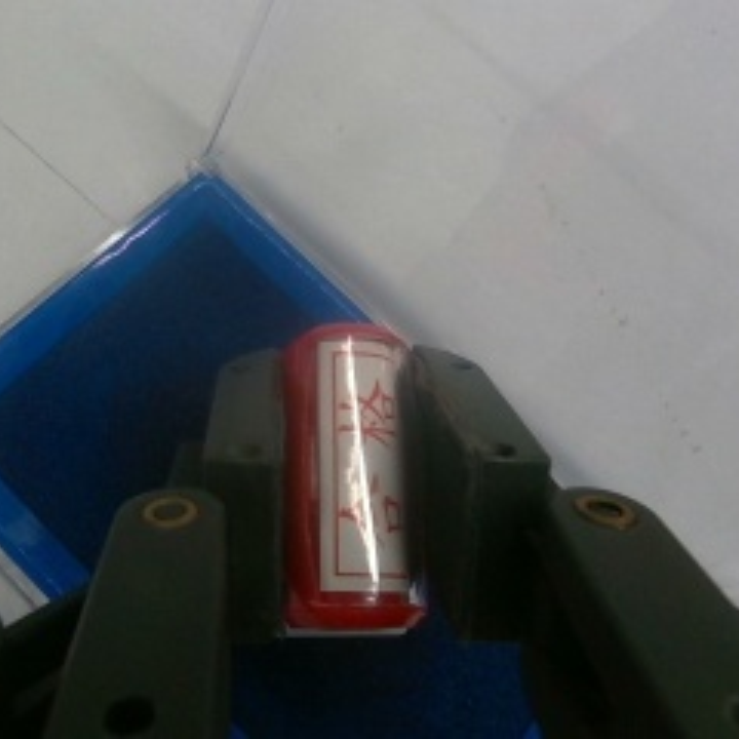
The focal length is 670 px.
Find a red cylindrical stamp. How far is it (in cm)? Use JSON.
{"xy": [346, 506], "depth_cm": 8.4}
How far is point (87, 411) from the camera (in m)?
0.130
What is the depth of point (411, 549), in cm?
8.5
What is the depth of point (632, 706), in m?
0.051
